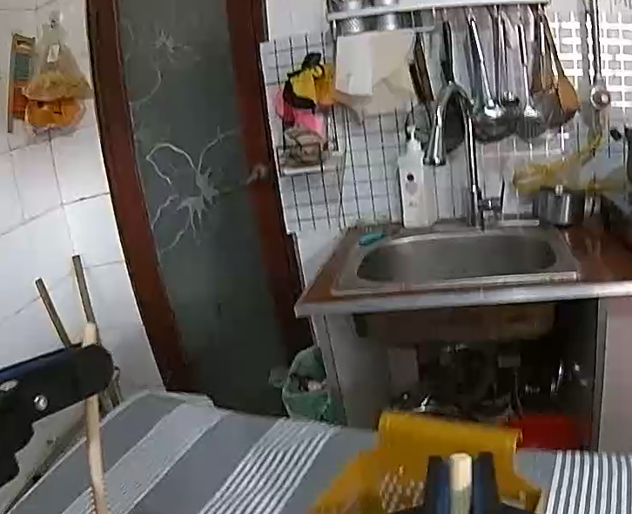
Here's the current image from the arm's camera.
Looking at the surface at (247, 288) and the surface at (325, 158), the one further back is the surface at (247, 288).
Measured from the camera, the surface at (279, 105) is 153 cm away.
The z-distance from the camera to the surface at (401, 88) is 132 cm.
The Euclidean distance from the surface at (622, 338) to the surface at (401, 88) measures 82 cm.
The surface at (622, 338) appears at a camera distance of 97 cm.
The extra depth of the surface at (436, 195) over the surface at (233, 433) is 81 cm.
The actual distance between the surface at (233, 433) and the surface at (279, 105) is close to 109 cm.
